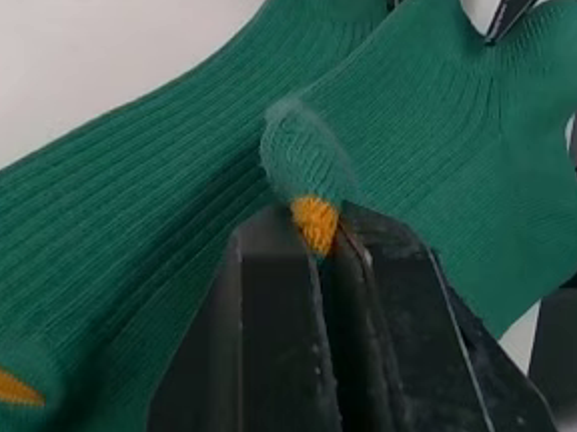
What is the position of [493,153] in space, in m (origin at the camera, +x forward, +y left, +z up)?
(0.203, -0.051, 0.016)

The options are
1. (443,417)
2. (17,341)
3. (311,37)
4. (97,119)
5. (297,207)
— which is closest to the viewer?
(443,417)

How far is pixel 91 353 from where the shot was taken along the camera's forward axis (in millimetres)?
139

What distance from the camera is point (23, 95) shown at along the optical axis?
0.574 ft

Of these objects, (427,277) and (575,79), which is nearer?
(427,277)

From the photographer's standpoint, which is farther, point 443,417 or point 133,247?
point 133,247

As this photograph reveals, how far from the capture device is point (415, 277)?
74mm

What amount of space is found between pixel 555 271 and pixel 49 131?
124mm

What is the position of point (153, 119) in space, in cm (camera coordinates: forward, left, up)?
(17.9, 3.1, 2.2)

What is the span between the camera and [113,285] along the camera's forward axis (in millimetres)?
145

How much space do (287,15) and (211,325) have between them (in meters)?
0.163

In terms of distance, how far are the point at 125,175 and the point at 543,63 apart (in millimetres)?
122

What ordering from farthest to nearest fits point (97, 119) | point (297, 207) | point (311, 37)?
point (311, 37) > point (97, 119) > point (297, 207)

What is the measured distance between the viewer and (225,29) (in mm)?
214

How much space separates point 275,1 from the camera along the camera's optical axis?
8.74 inches

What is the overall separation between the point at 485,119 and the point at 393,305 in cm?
14.6

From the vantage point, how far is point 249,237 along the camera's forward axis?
82mm

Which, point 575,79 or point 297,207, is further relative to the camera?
point 575,79

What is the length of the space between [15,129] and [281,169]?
93mm

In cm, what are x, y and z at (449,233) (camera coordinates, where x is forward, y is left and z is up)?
(18.5, -3.6, -0.4)

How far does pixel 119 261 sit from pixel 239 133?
0.050 metres

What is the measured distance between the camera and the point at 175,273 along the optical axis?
154mm

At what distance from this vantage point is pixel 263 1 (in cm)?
22.6
